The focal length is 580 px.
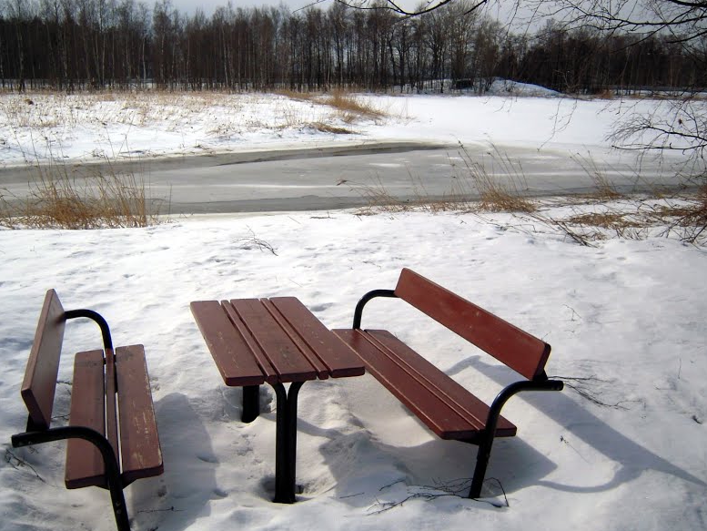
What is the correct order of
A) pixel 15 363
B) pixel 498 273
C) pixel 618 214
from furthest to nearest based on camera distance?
1. pixel 618 214
2. pixel 498 273
3. pixel 15 363

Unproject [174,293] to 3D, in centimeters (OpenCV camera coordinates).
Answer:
(-144, 22, 456)

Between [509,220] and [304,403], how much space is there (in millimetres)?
4639

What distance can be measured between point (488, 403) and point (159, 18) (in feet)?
232

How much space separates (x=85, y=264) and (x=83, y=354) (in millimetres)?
2172

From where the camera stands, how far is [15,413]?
282 cm

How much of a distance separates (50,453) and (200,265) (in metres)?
2.65

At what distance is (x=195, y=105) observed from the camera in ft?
90.9

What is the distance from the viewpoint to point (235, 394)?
3393 millimetres

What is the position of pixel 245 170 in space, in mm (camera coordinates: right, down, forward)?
(-2452, -2140, 12857)

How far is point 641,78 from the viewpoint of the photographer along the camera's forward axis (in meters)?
4.67

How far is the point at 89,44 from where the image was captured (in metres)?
56.0

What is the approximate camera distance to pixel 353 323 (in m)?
3.87

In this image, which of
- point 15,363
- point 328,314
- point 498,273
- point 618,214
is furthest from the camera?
point 618,214

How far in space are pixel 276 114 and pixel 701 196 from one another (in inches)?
805

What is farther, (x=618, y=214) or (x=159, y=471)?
(x=618, y=214)

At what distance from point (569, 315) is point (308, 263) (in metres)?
2.28

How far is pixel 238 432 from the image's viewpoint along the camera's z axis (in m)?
3.04

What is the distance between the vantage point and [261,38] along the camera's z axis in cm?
6064

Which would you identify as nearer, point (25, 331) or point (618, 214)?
point (25, 331)

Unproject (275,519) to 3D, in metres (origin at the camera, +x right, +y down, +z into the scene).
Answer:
(-0.30, 0.97, 2.24)

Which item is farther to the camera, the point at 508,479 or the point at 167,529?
the point at 508,479

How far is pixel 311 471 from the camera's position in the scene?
2.78 metres
